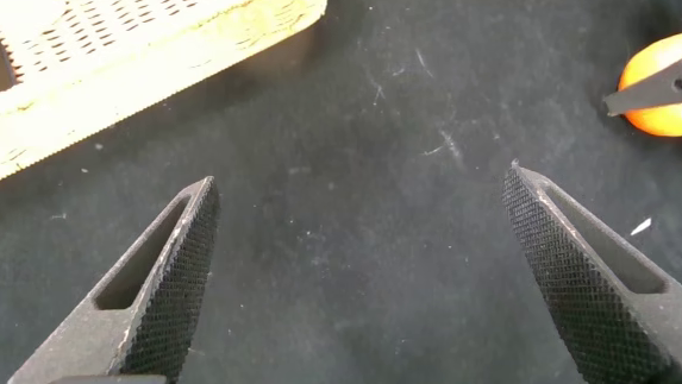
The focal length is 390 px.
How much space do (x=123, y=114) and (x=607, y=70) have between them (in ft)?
1.247

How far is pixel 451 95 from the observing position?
295 millimetres

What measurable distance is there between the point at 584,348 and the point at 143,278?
97mm

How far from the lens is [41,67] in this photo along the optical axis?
23.7 cm

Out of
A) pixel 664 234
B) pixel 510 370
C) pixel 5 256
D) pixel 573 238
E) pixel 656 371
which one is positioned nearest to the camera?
pixel 656 371

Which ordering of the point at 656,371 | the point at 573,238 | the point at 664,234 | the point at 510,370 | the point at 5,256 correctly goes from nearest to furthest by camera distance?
the point at 656,371
the point at 573,238
the point at 5,256
the point at 510,370
the point at 664,234

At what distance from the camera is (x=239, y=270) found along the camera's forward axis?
0.802 ft

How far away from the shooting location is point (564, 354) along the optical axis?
27.3 centimetres

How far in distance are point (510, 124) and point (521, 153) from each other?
25mm

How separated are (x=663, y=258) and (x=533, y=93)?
16.3 cm

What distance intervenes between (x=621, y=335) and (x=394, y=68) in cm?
24.7

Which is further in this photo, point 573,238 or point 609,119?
point 609,119

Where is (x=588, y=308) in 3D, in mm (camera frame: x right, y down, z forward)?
(54, 26, 85)

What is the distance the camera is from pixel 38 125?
20.6 centimetres

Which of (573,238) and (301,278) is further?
(301,278)

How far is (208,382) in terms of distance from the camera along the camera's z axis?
23.1 cm

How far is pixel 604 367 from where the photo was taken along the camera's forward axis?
8.1cm

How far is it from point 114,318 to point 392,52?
10.72 inches

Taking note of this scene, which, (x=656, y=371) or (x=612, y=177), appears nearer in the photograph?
(x=656, y=371)

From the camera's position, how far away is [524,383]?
0.859 ft

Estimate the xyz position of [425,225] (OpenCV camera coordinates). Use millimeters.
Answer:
(59, 23, 271)

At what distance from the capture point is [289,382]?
23.8 cm

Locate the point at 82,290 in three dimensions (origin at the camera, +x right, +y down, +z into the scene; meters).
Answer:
(-0.157, 0.060, 0.227)
